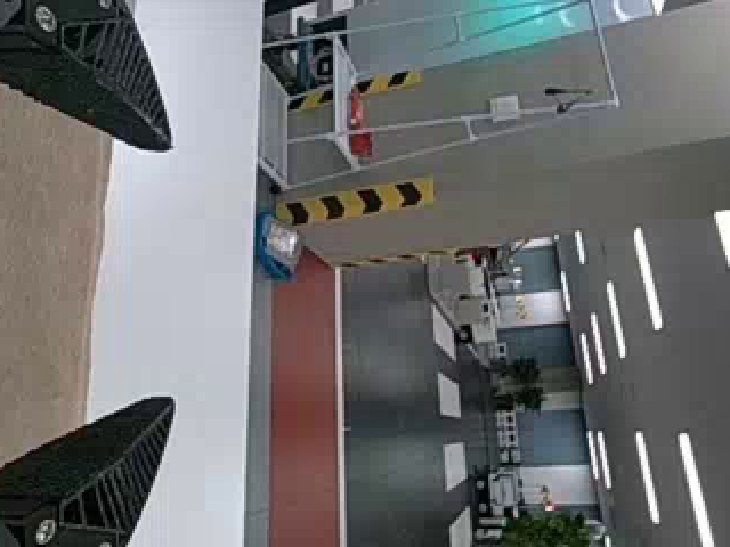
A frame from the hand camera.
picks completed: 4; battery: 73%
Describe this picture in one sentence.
A sideways view of a large indoor space shows two black gripper fingers over a white surface, with yellow and black striped markings, a metal frame, plants and ceiling lights beyond.
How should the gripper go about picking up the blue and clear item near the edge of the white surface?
Grip it gently by its sides and lift it slowly, since it may be soft or loosely packed.
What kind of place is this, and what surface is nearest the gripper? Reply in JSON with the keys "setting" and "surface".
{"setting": "large indoor workspace", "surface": "plain white surface"}
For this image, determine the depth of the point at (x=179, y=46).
0.50 metres.
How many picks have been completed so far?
So far, 4 picks have been completed.
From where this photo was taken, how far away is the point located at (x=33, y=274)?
0.30 metres.
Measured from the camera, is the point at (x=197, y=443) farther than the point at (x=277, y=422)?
No.
